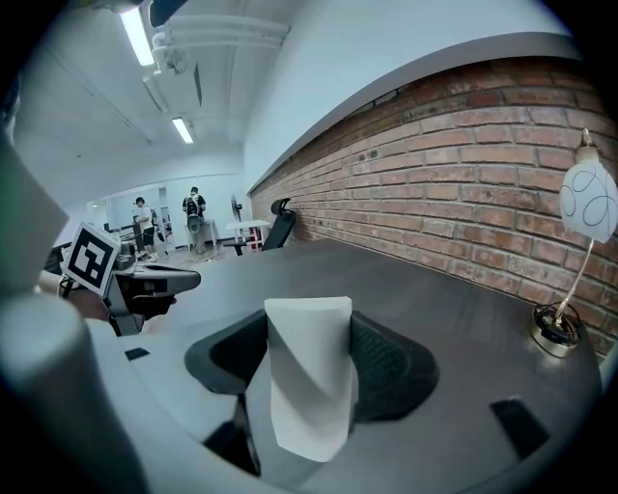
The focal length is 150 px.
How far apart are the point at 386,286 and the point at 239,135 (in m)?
4.937

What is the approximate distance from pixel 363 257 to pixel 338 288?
0.876 ft

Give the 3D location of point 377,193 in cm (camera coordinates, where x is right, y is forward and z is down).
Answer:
(30.1, 59.2, -22.2)

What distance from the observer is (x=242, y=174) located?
4.082m

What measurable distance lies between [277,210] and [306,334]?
122.4 centimetres

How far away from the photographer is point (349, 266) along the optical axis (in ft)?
1.699

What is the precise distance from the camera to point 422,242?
1.483 ft

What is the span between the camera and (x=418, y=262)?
474 mm

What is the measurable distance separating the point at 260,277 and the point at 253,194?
3.725 metres

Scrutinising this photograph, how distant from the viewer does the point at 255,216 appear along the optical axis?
3.816m

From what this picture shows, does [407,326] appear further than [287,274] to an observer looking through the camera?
No

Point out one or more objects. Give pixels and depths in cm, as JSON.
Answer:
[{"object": "white twisted block", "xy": [307, 371], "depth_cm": 7.7}]

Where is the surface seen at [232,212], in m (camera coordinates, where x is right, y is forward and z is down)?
(-2.353, 4.134, -0.949)

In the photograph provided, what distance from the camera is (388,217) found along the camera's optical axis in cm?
56.5

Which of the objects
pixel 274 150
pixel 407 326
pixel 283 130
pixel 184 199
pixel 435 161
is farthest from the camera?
pixel 184 199

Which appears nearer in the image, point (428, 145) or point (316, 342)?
point (316, 342)

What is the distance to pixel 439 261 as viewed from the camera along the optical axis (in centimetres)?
40.0

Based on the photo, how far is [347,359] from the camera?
8.3 centimetres
